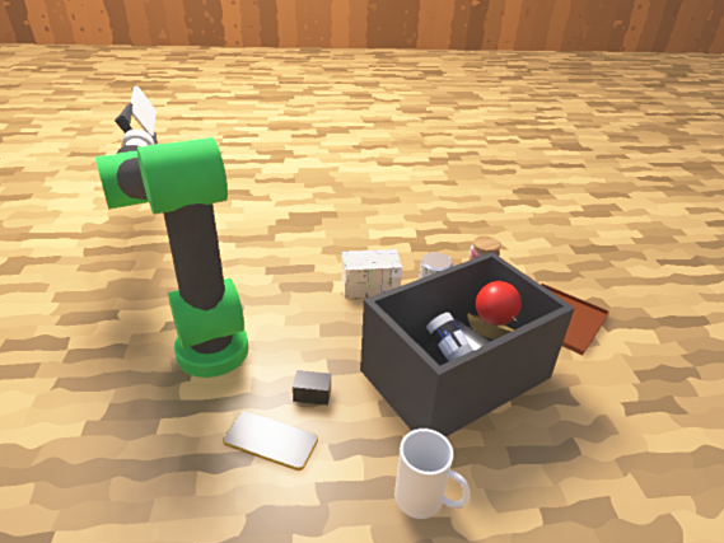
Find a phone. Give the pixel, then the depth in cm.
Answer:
(143, 111), 127.4 cm

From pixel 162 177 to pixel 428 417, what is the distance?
1.759 feet

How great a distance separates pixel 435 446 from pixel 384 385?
0.584 feet

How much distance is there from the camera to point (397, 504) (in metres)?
0.791

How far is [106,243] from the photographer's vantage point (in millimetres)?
1323

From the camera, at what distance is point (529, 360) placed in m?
0.920

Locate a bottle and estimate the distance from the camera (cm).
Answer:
(449, 337), 91.3 cm

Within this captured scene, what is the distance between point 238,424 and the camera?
0.889m

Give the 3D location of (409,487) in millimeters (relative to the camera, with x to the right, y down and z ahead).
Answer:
(65, 299, 744)

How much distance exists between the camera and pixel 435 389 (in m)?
0.794

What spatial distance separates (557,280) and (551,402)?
394 millimetres

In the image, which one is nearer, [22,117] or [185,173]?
[185,173]

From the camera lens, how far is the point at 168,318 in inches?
43.56

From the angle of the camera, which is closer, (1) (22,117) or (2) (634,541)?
(2) (634,541)

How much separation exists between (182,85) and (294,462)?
2012mm

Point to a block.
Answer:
(312, 387)

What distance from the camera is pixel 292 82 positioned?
2.472m

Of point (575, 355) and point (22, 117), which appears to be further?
point (22, 117)

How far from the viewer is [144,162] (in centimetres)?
75.9

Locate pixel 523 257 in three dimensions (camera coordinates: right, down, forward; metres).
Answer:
(0.406, -0.035, 1.343)
